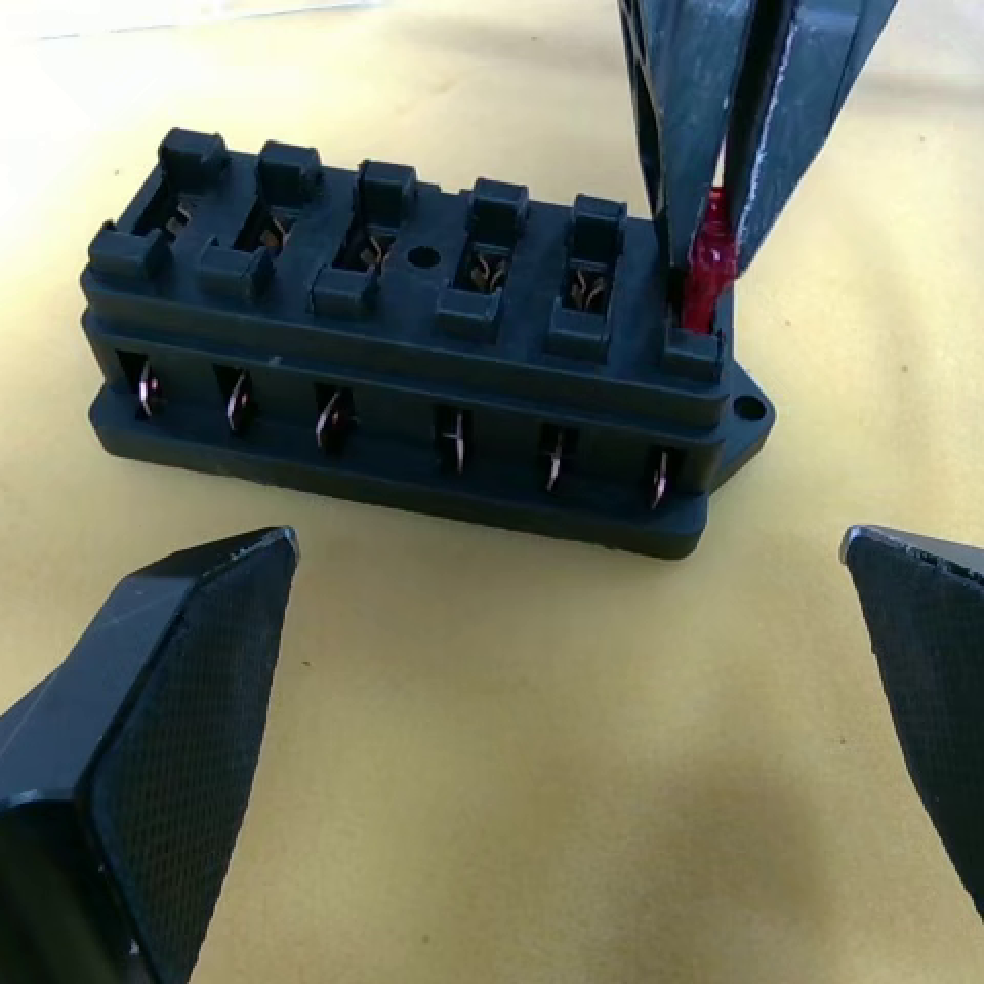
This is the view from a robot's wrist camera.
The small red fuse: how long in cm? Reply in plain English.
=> Around 1.8 cm long.
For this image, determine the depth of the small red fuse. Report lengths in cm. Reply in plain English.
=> Somewhere near 10.5 cm.
